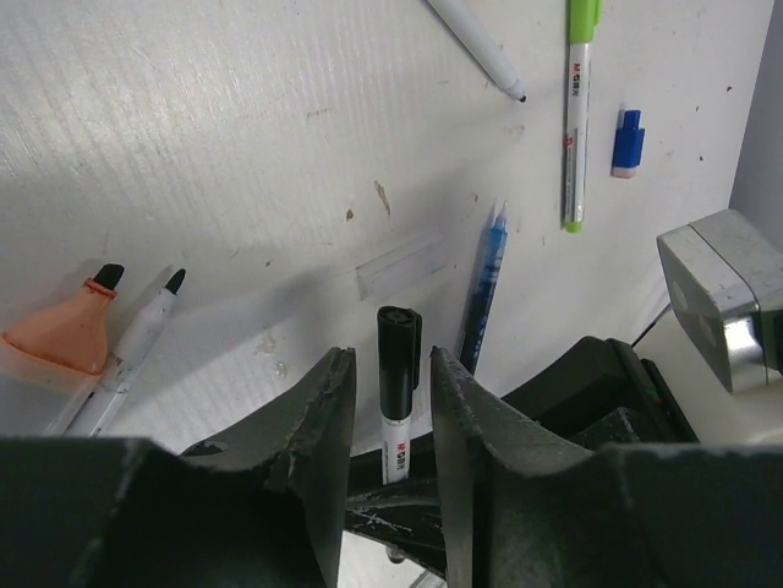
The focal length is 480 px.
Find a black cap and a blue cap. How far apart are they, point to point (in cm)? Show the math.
Black cap: pixel (398, 324), depth ≈ 13.7 cm
Blue cap: pixel (629, 137), depth ≈ 29.0 cm
Offset across the image ≈ 17.7 cm
Depth offset = 29.0 - 13.7 = 15.3 cm
Straight-line distance = √(offset across the image² + depth offset²) = √(17.7² + 15.3²) = 23.4 cm
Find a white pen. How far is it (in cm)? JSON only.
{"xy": [126, 358], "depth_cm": 12.6}
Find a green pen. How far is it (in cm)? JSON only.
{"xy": [578, 86], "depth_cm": 23.7}
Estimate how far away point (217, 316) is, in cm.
14.8
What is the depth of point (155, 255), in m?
0.131
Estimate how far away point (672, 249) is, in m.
0.146
